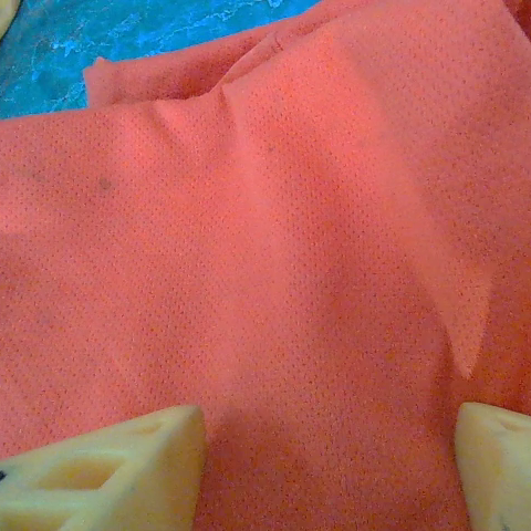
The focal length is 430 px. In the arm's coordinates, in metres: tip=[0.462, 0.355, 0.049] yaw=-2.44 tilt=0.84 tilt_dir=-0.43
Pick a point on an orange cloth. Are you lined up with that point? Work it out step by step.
Orange cloth: at (330, 226)
Going straight down, the gripper lands at: (334, 423)
Offset right in the picture ≈ 0.001 m
Offset up in the picture ≈ 0.043 m
Picture right, in the arm's axes = (cos(yaw), sin(yaw)) = (cos(-2.44), sin(-2.44)) = (-0.764, -0.645)
Picture up, in the arm's axes = (-sin(yaw), cos(yaw)) = (0.645, -0.764)
Move = offset right × picture right + offset up × picture up = 0.001 × (-0.764, -0.645) + 0.043 × (0.645, -0.764) = (0.027, -0.033) m
New position = tip + move = (0.462, 0.355) + (0.027, -0.033) = (0.489, 0.322) m
Length of the move = √(0.027² + (-0.033)²) = 0.043 m
Lined up (within 0.02 m)? 0.043 ≥ 0.02, so no
